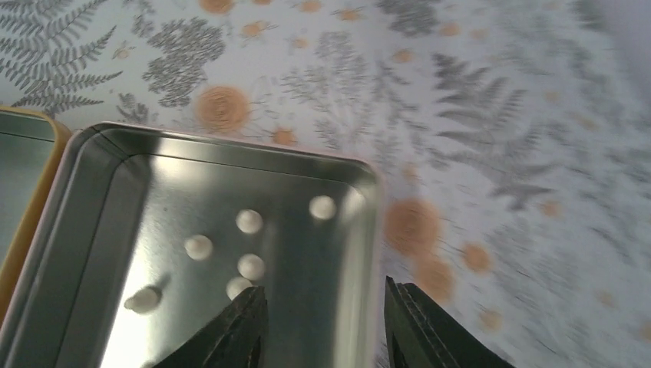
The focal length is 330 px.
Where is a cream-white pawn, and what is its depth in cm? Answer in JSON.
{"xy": [249, 264], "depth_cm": 21.9}
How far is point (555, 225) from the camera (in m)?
0.266
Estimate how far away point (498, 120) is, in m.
0.287
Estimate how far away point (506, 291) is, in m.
0.247
